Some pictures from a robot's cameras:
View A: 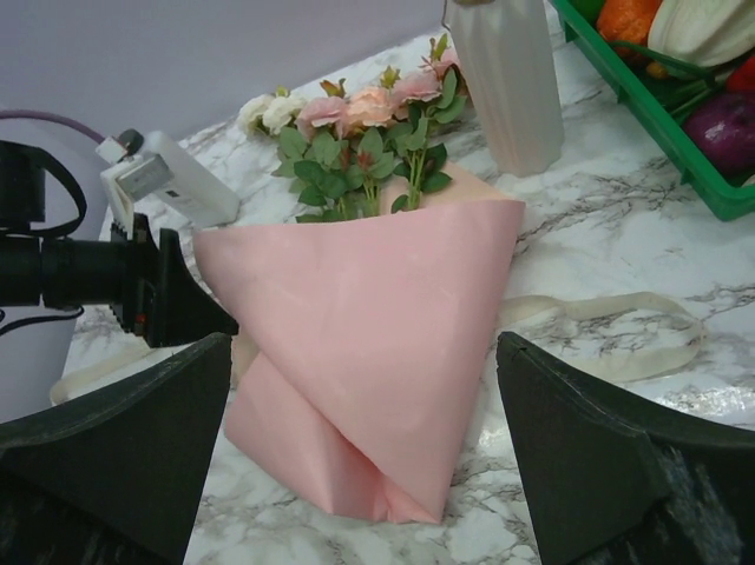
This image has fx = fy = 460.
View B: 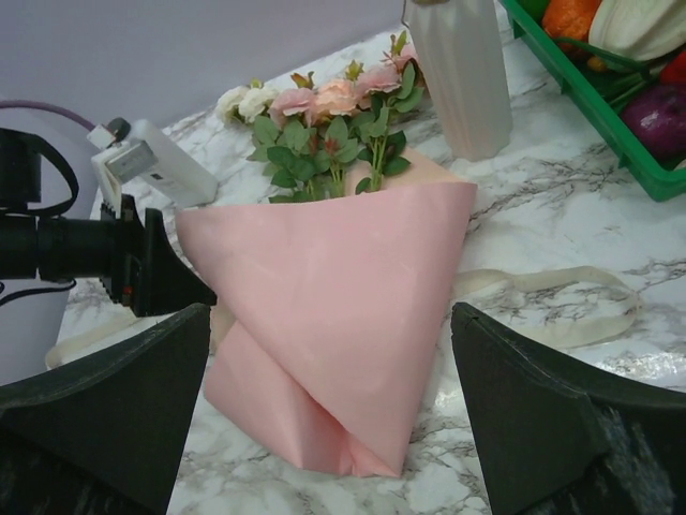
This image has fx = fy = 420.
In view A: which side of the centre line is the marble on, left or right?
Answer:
right
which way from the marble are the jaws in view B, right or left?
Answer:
left
